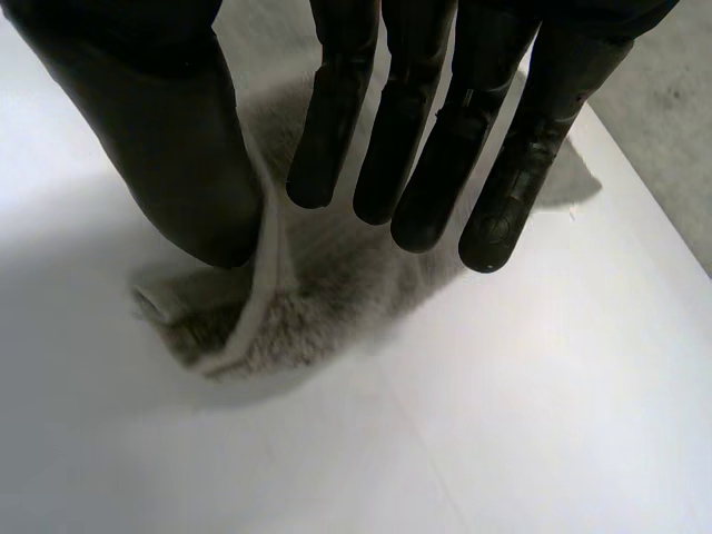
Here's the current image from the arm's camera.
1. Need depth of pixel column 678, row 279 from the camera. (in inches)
18.0 inches
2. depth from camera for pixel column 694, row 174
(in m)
0.516 meters
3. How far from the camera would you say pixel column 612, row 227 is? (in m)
0.406 meters
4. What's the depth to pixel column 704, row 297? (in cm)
48.2 centimeters
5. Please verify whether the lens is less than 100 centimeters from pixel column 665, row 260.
yes
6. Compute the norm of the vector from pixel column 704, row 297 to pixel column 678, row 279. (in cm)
5.9 centimeters
